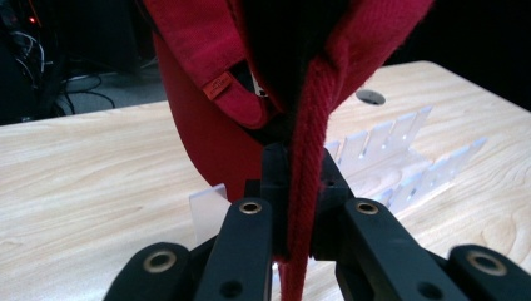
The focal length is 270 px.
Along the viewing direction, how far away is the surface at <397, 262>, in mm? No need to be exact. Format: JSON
{"value_mm": 55}
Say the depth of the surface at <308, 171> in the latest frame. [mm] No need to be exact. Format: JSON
{"value_mm": 72}
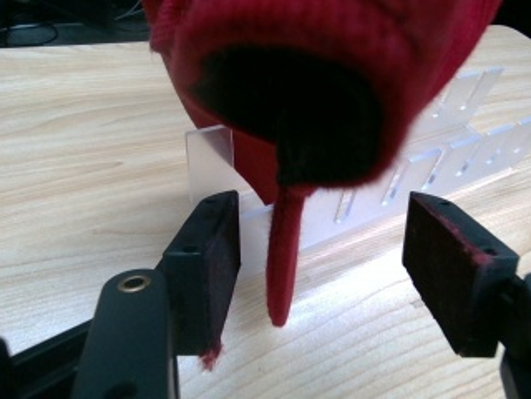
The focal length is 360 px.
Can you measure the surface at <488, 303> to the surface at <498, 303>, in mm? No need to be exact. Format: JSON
{"value_mm": 2}
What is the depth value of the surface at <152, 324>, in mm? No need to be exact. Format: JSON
{"value_mm": 60}
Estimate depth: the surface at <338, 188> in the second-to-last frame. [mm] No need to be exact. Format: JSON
{"value_mm": 80}
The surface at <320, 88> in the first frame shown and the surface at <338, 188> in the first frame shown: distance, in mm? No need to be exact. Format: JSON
{"value_mm": 32}
